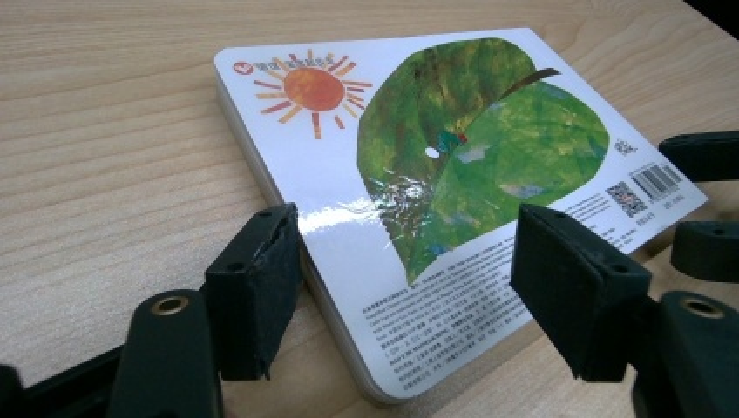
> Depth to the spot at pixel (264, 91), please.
In this image, the depth of the spot at pixel (264, 91) is roughly 13.5 centimeters.
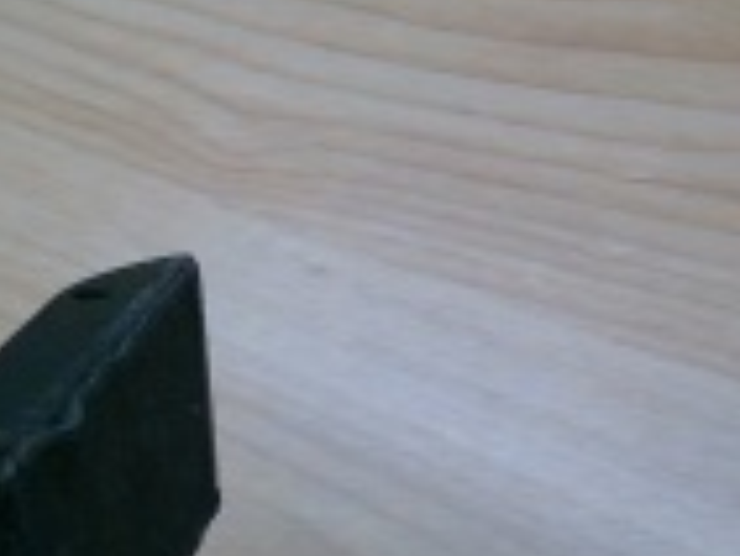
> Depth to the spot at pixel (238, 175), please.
In this image, the depth of the spot at pixel (238, 175) is roughly 19.0 centimeters.
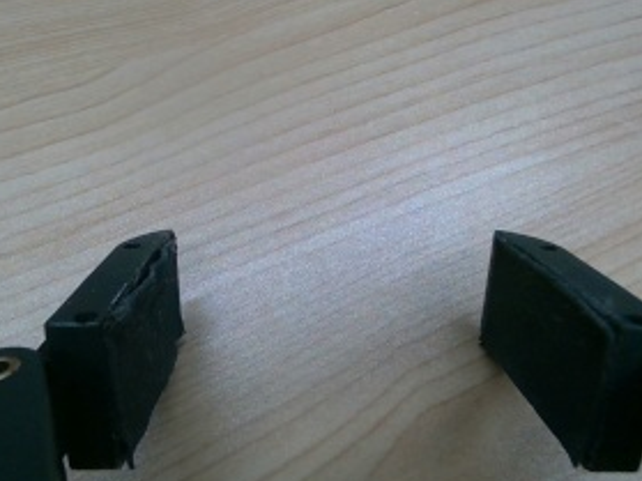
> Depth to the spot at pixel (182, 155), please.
In this image, the depth of the spot at pixel (182, 155) is roughly 12.6 centimeters.
